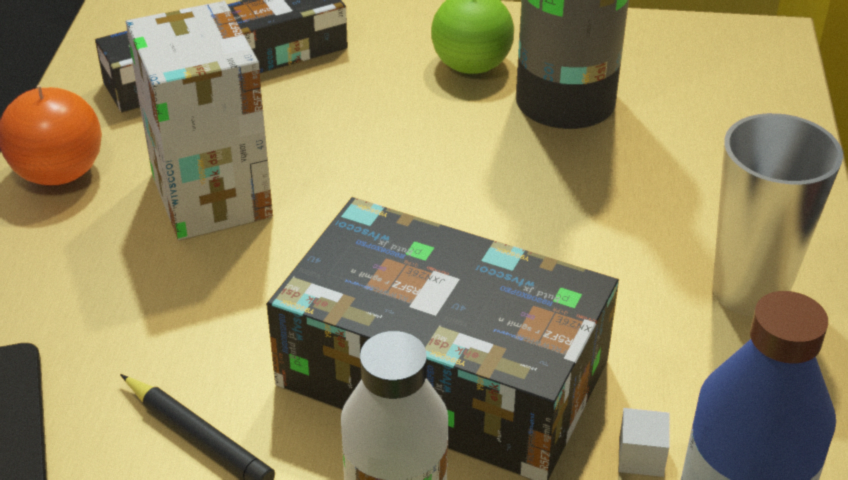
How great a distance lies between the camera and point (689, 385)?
2.535 feet

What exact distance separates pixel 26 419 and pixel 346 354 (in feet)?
0.614

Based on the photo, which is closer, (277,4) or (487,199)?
(487,199)

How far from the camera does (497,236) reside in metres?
0.872

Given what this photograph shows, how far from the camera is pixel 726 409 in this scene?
56.6 centimetres

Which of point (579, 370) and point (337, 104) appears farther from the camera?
point (337, 104)

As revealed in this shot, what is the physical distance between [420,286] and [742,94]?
1.251ft

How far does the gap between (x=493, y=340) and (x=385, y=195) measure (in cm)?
22.6

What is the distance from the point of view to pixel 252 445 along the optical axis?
73.8 centimetres

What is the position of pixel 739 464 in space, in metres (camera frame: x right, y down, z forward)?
(0.137, 0.098, 0.568)

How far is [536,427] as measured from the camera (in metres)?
0.691

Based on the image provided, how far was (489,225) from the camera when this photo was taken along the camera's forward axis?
34.65 inches

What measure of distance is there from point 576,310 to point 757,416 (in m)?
0.179

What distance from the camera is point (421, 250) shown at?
758 millimetres

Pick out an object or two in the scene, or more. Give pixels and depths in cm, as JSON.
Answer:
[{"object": "box", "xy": [202, 118], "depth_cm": 81.3}, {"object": "bottle", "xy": [394, 415], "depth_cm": 59.6}]

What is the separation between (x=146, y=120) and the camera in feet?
2.839

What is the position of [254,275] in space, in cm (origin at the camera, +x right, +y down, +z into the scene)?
(-10.9, 2.3, 84.2)
